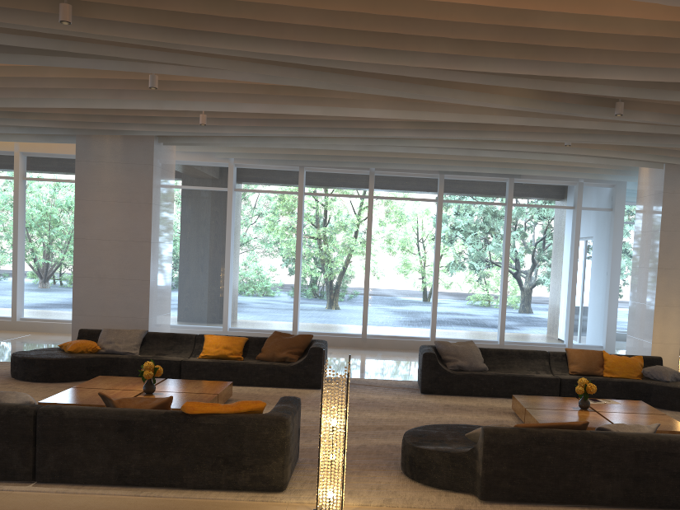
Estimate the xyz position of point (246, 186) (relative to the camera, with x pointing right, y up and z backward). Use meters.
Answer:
(-1.85, 1.35, -14.82)

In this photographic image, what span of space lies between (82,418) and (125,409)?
310 mm

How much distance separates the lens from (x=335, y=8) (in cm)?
589

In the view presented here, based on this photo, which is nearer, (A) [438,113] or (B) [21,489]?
(B) [21,489]

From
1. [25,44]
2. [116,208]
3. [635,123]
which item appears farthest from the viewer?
[116,208]

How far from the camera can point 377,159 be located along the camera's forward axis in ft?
45.3

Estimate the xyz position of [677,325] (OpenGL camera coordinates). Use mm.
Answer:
(5626, -1169, -11748)

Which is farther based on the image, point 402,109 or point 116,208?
point 116,208

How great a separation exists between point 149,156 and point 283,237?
3443 millimetres

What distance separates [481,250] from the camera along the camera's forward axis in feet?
47.8

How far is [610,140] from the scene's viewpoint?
949 cm

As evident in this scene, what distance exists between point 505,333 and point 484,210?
2517 mm

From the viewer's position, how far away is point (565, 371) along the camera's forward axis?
33.1ft

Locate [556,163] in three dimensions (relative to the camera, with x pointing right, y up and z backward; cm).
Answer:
(397, 168, -1326)

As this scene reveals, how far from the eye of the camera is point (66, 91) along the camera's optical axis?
30.9 ft

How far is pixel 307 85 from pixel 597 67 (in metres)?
2.83

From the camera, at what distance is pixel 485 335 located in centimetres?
1456

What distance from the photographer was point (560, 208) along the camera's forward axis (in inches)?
570

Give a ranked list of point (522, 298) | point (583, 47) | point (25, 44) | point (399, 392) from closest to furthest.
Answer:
point (583, 47) → point (25, 44) → point (399, 392) → point (522, 298)

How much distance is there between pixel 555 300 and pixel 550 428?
9421 millimetres

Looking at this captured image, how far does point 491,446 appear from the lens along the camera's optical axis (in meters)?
5.34

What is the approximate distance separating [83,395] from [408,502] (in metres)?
4.06

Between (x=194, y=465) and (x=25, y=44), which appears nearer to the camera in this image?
(x=194, y=465)
